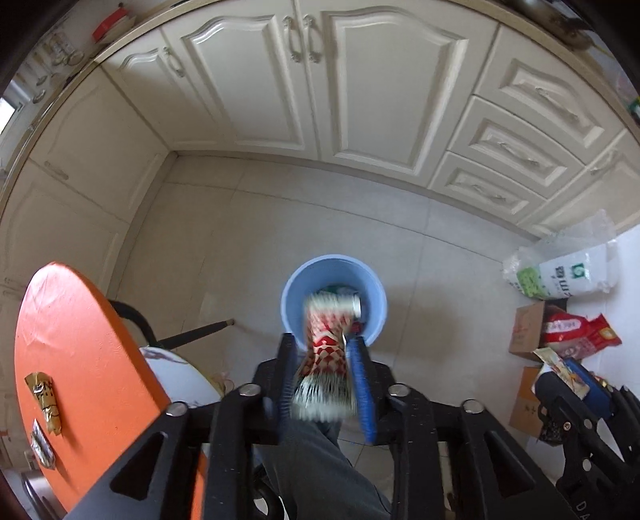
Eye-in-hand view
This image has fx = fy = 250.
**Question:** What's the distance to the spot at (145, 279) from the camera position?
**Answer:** around 89.0cm

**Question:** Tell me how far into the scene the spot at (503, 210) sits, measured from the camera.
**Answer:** around 69.2cm

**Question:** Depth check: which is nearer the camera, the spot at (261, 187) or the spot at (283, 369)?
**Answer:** the spot at (283, 369)

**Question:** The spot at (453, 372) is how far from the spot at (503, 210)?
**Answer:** around 59.6cm

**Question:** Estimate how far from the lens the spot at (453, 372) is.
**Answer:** around 73.0cm

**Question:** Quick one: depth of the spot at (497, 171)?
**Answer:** around 54.3cm

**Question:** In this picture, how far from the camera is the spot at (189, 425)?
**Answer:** around 6.2cm

